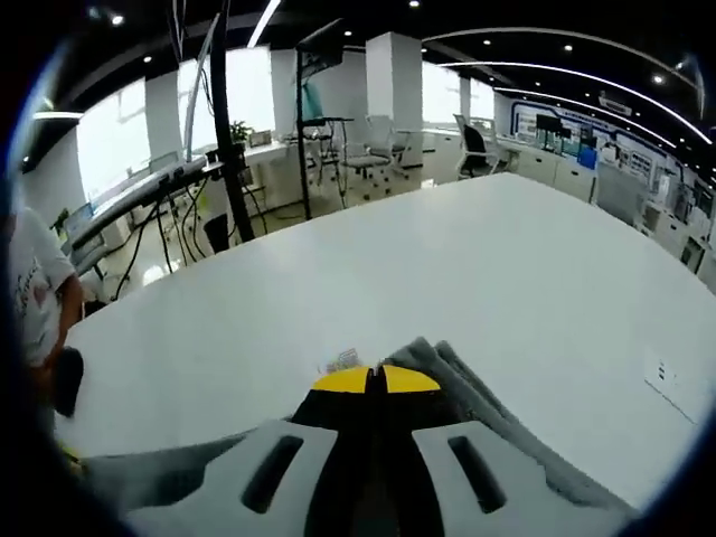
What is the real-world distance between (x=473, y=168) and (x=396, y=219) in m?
1.875

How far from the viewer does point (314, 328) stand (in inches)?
6.89

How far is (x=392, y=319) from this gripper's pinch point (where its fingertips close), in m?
0.055

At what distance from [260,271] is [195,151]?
4.238 m

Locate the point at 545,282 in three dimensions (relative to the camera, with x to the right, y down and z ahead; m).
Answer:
(0.192, 0.024, 0.207)

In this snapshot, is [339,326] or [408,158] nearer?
[339,326]

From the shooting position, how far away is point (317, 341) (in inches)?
6.46

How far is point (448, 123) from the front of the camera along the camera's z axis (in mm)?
4542

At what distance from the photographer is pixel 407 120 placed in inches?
139.10

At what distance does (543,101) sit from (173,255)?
804.5 cm

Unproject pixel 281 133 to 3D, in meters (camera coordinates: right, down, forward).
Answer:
(-1.582, -2.253, 3.561)

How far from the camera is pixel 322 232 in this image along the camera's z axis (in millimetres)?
311

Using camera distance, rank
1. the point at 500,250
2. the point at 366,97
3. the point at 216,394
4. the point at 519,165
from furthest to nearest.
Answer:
1. the point at 366,97
2. the point at 519,165
3. the point at 500,250
4. the point at 216,394

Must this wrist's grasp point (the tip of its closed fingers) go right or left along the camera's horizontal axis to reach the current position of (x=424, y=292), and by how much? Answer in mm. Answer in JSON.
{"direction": "right", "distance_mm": 37}

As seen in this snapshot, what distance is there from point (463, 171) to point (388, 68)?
2.668 m

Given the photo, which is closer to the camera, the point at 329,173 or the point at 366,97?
the point at 329,173

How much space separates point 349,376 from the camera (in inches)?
3.81

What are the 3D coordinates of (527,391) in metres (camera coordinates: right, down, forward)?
(0.107, 0.089, 0.116)

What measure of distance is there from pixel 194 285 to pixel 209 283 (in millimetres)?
24

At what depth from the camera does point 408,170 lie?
3743 millimetres

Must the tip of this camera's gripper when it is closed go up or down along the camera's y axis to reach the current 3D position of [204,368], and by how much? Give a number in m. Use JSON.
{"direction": "down", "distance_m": 0.028}

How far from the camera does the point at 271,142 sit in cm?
222.7

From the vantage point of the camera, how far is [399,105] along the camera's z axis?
332.1 centimetres

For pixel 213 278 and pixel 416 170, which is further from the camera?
pixel 416 170

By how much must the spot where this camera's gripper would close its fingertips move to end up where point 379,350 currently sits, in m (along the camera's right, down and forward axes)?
(-0.005, 0.008, 0.030)

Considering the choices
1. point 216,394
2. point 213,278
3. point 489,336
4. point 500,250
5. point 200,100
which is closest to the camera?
point 216,394

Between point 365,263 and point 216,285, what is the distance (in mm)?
167
